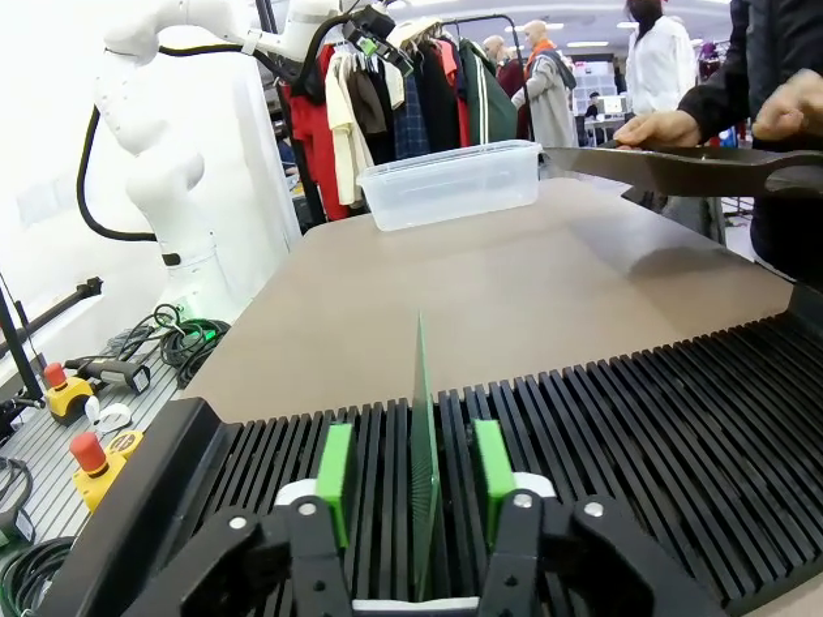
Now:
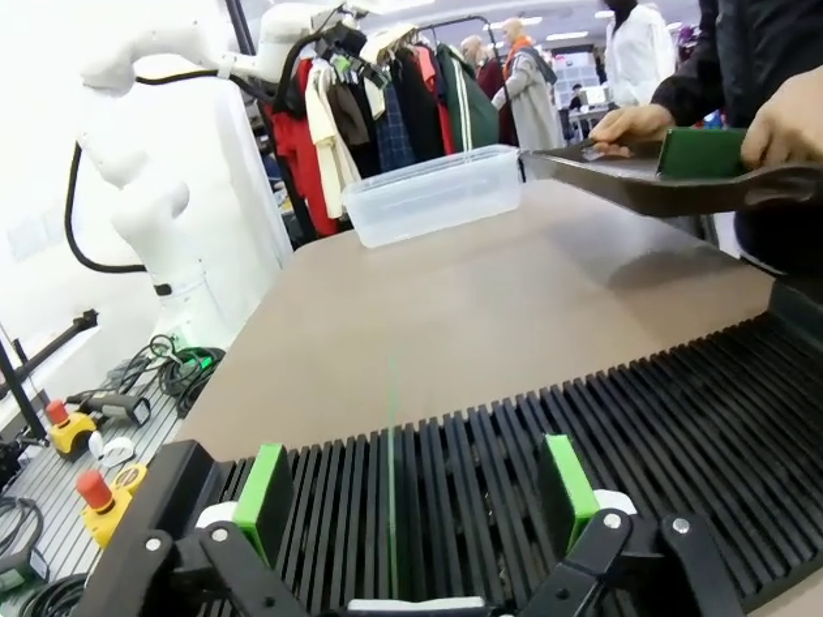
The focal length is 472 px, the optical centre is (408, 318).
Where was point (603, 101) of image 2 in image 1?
[619, 110]
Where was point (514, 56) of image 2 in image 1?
[535, 59]
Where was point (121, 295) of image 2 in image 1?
[128, 264]
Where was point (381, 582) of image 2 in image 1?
[399, 551]
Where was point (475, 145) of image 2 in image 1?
[493, 140]
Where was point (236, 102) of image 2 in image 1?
[255, 84]
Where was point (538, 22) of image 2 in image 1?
[559, 28]
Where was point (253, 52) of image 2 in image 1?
[277, 32]
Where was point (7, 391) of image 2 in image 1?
[5, 352]
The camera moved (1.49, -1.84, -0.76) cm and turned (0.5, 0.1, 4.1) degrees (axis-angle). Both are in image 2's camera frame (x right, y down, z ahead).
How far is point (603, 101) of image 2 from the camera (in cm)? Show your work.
In image 1: (619, 110)
Lens distortion: too large to triangulate
Depth by eye ≈ 691.2 cm
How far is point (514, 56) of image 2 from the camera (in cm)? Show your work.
In image 1: (535, 59)
Lens distortion: too large to triangulate
Depth by eye ≈ 285.6 cm
